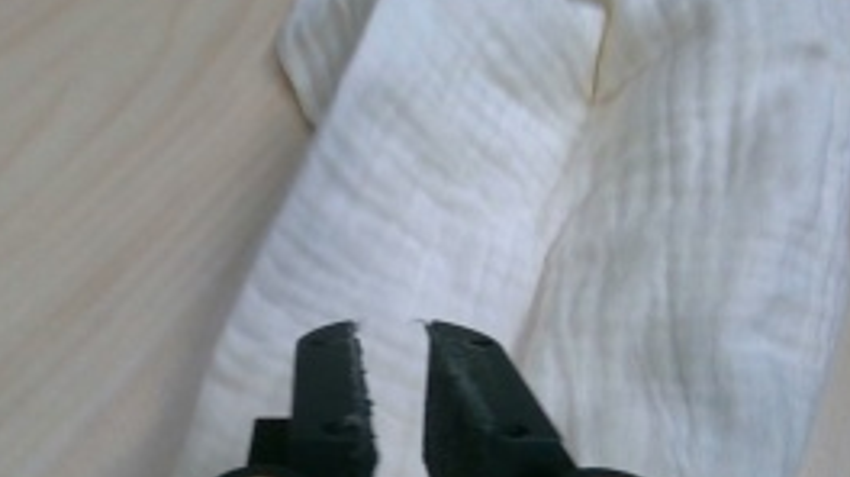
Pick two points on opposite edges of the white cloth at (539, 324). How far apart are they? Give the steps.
Actual size ≈ 13.3 cm
Edge pixels: (260, 257), (817, 391)
Apparent size = sqrt((817 - 260)^2 + (391 - 257)^2) = 573 px
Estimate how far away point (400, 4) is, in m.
0.194
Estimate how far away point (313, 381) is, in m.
0.092
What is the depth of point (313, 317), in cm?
17.2
